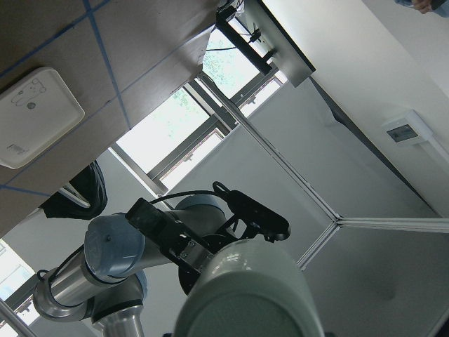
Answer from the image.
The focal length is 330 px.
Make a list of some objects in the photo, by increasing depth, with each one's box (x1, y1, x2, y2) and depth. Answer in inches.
white electrical box: [0, 67, 85, 168]; 27.5 in
metal frame: [198, 73, 449, 270]; 35.7 in
flat monitor: [242, 0, 316, 87]; 41.6 in
white electrical box: [382, 110, 433, 146]; 93.2 in

